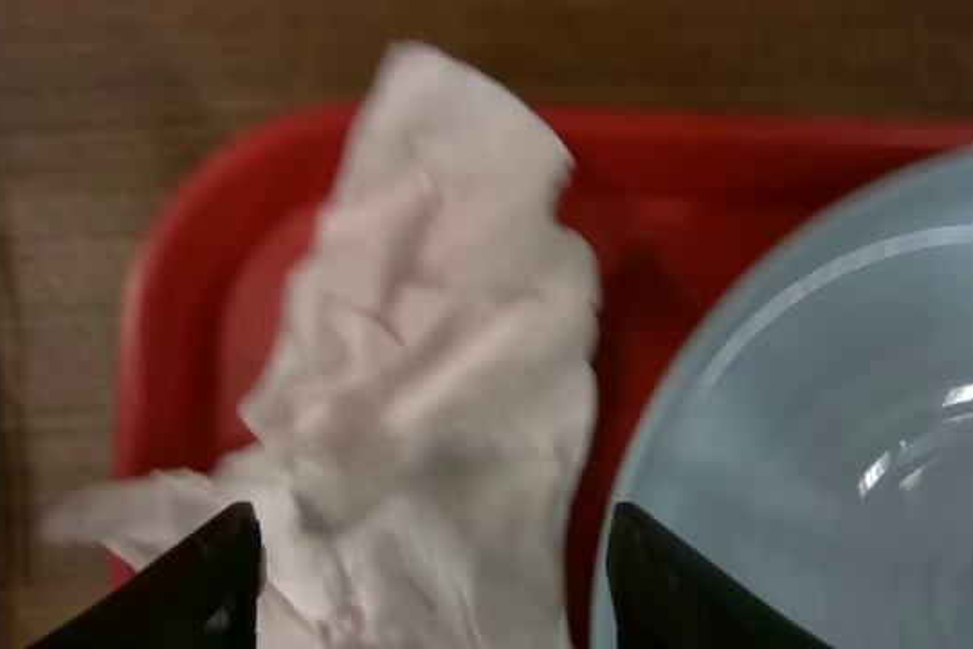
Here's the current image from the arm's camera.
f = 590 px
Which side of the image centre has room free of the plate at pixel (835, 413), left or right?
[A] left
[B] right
A
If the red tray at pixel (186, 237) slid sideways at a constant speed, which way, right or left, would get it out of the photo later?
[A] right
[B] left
A
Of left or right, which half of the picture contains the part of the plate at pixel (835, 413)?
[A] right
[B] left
A
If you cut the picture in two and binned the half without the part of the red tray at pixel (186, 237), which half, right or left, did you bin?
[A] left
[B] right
B
